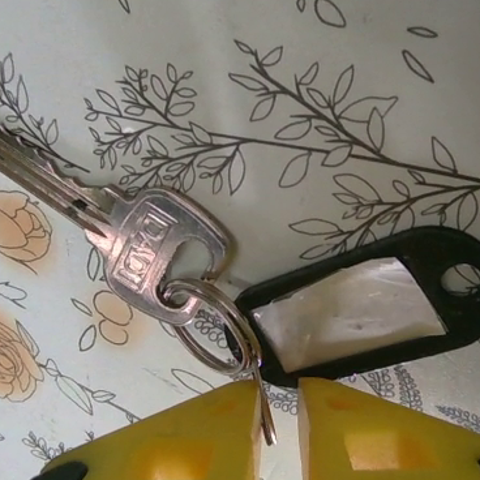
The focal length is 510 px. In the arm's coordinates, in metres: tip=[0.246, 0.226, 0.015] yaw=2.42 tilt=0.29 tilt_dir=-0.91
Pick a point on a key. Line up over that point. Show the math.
Key: at (145, 240)
Where the gripper would land: (285, 389)
Gap right in the image ≈ -0.026 m
Gap up in the image ≈ 0.028 m
Image right, in the arm's axes = (cos(yaw), sin(yaw)) = (cos(2.42), sin(2.42)) = (-0.751, 0.661)
Image up, in the arm's axes = (-sin(yaw), cos(yaw)) = (-0.661, -0.751)
Move = gap right × image right + gap up × image up = -0.026 × (-0.751, 0.661) + 0.028 × (-0.661, -0.751) = (0.001, -0.038) m
Goal = tip + move = (0.246, 0.226) + (0.001, -0.038) = (0.247, 0.188) m
Distance to move = √(0.001² + (-0.038)²) = 0.038 m
Lined up already (within 0.02 m)? 0.038 ≥ 0.02, so no
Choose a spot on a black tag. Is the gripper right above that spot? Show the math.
Black tag: at (375, 309)
Where the gripper would land: (285, 389)
Gap right in the image ≈ 0.015 m
Gap up in the image ≈ 0.020 m
Image right, in the arm's axes = (cos(yaw), sin(yaw)) = (cos(2.42), sin(2.42)) = (-0.751, 0.661)
Image up, in the arm's axes = (-sin(yaw), cos(yaw)) = (-0.661, -0.751)
Move = gap right × image right + gap up × image up = 0.015 × (-0.751, 0.661) + 0.020 × (-0.661, -0.751) = (-0.024, -0.005) m
Goal = tip + move = (0.246, 0.226) + (-0.024, -0.005) = (0.222, 0.221) m
Distance to move = √((-0.024)² + (-0.005)²) = 0.025 m
Lined up (within 0.02 m)? 0.025 ≥ 0.02, so no
